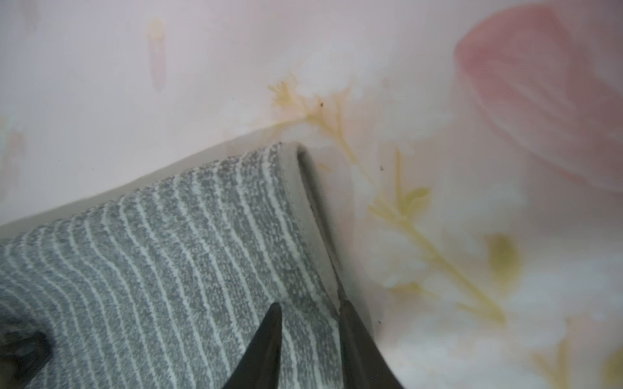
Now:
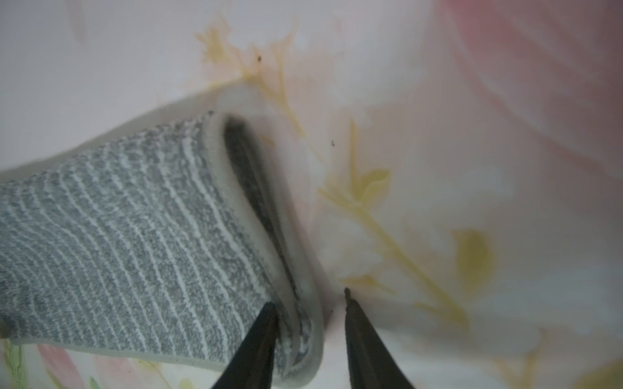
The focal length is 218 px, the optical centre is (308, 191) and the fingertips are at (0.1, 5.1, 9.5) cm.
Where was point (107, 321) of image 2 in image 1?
[134, 365]
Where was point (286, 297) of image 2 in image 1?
[340, 307]
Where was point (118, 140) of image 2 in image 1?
[191, 171]
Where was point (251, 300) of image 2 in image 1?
[306, 312]
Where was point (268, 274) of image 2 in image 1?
[324, 282]
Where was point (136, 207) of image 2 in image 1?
[195, 231]
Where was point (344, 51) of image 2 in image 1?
[391, 101]
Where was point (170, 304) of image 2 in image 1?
[214, 331]
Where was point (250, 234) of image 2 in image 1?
[311, 243]
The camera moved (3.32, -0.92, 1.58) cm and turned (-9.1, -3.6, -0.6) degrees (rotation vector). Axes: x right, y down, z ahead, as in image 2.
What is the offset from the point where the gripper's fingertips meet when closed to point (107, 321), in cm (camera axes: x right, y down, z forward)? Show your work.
Match in image 1: (134, 365)
Lens distortion: small
With the camera's turn undone = (134, 365) rotated by (9.1, 3.6, 0.6) degrees = (170, 307)
Shift in x = 170 − 107 = 63 px
Pixels from centre = 170 − 308 = -138 px
Depth = (focal length × move right − pixels from centre × move ahead) / shift = (218 × 3.32 − (-138) × 1.58) / 63 = (723.76 − (-218.04)) / 63 = 941.8 / 63 = 14.9 cm
Right of the camera ≈ -13.7 cm
Down from the camera ≈ 8.3 cm
From the fingertips = (right, down, depth) − fingertips = (-13.7, 8.3, 14.9) − (0.1, 5.1, 9.5) = (-13.8, 3.2, 5.4) cm
Would closing now pinch that exact spot? no
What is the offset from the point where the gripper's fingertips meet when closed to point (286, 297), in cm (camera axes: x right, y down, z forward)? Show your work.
Match in image 1: (340, 307)
Lens distortion: small
With the camera's turn undone = (340, 307) rotated by (9.1, 3.6, 0.6) degrees = (351, 267)
Shift in x = 351 − 286 = 65 px
Pixels from centre = 351 − 308 = 43 px
Depth = (focal length × move right − pixels from centre × move ahead) / shift = (218 × 3.32 − 43 × 1.58) / 65 = (723.76 − 67.94) / 65 = 655.82 / 65 = 10.1 cm
Right of the camera ≈ -1.0 cm
Down from the camera ≈ 4.6 cm
From the fingertips = (right, down, depth) − fingertips = (-1.0, 4.6, 10.1) − (0.1, 5.1, 9.5) = (-1.1, -0.5, 0.6) cm
Would closing now pinch that exact spot? maybe
